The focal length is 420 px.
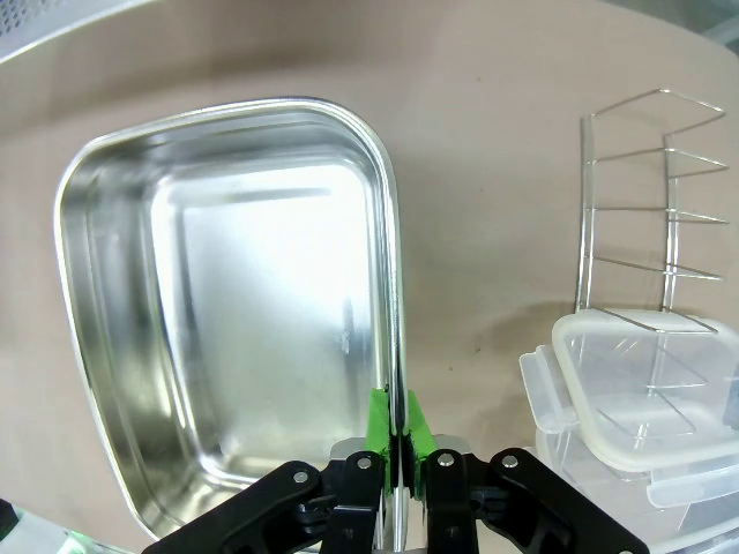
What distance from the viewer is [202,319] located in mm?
297

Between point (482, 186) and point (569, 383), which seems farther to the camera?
point (482, 186)

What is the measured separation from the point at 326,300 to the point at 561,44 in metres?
0.279

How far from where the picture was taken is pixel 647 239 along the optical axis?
0.296 metres

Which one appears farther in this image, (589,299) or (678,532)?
(678,532)

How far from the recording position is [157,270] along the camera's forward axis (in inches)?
11.21

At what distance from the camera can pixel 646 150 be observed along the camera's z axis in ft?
0.931

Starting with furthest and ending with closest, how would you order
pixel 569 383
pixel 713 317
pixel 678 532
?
1. pixel 678 532
2. pixel 713 317
3. pixel 569 383

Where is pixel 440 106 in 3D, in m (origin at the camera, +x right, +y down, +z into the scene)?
(0.052, -0.136, 0.289)

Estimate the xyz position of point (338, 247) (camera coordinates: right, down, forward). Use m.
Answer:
(-0.021, -0.027, 0.278)

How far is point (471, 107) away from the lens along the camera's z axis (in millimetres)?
288

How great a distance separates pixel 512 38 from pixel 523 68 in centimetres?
2.7

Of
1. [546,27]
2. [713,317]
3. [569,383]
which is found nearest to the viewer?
[569,383]

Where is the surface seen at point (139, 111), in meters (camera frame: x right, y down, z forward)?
(-0.199, -0.152, 0.298)

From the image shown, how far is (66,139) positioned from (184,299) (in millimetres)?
211

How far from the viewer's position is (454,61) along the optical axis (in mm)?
283

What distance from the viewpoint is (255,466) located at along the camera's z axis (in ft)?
1.049

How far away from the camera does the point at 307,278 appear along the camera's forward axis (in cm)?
28.5

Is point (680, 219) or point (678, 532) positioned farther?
point (678, 532)

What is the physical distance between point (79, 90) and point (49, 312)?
22.0 centimetres

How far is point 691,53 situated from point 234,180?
1.388 feet

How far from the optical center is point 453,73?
0.284 meters

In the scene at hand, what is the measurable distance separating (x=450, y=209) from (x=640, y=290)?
0.587 feet
